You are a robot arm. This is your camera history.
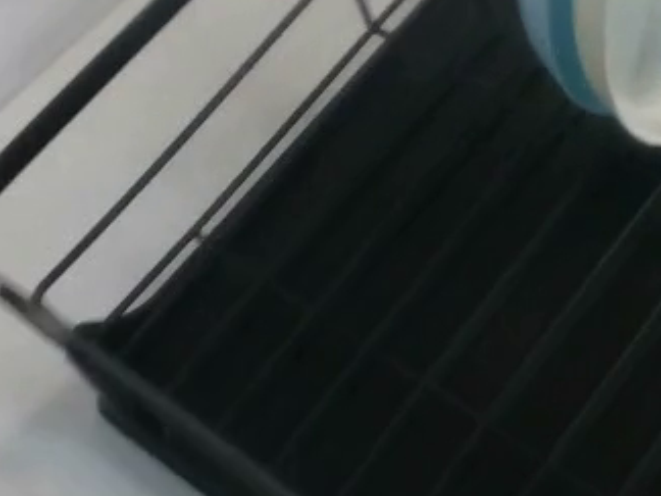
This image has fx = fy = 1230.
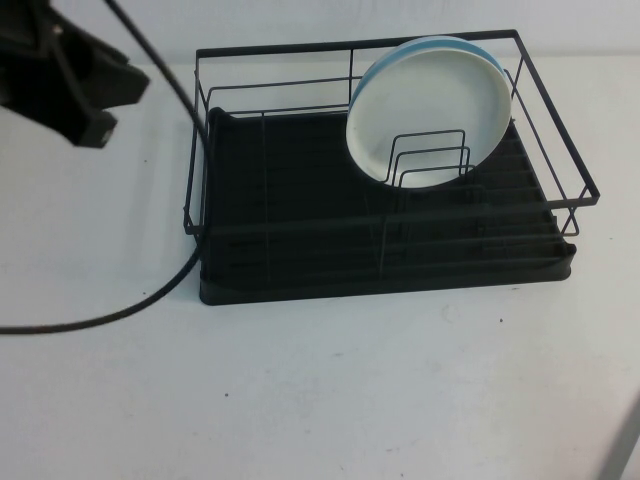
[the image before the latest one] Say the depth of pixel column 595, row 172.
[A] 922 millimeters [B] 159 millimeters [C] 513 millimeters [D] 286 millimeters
C
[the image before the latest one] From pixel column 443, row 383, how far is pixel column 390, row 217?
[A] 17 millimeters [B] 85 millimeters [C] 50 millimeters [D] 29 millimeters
B
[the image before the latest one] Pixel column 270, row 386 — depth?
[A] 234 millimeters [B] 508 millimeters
B
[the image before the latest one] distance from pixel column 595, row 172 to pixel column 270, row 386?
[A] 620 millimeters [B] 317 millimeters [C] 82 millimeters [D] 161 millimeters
D
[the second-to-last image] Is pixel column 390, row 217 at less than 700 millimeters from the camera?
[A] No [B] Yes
B
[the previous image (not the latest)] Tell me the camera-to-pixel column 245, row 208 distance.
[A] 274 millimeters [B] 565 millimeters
B
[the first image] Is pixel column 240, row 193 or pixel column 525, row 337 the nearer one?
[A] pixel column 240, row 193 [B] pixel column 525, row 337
B
